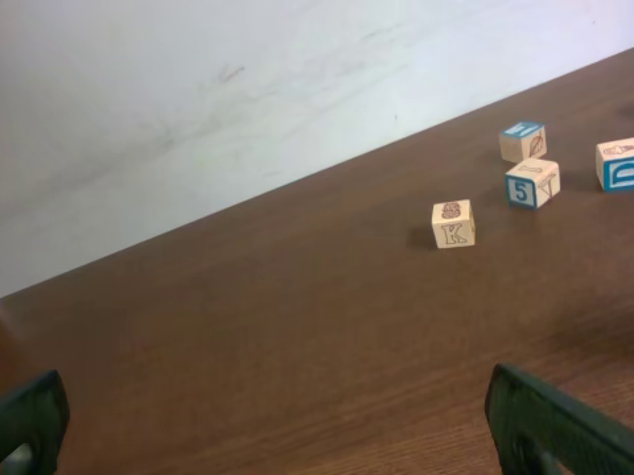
What is the direct line distance between point column 395, row 323 and point column 119, row 238, in meters? Roughly is fine.
0.48
Which is the far one, point column 119, row 238 or point column 395, row 323?
point column 119, row 238
What depth would a depth sensor at the camera report for point column 465, row 19, in meters? Roughly is fine.
0.55
